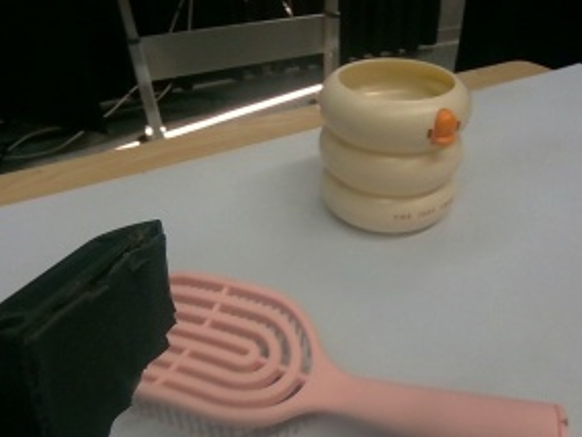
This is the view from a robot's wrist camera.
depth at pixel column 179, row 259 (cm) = 30.9
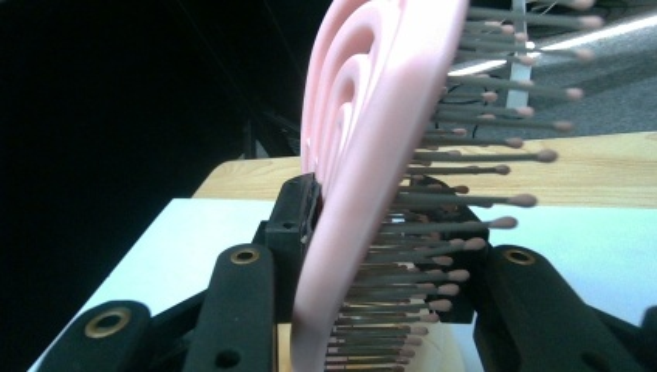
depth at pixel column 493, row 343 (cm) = 6.4
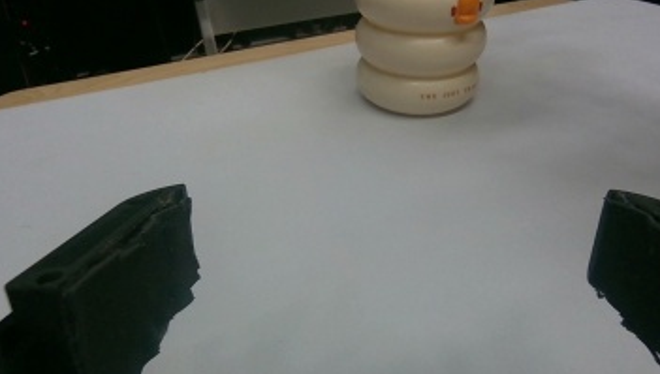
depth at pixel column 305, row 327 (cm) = 18.3
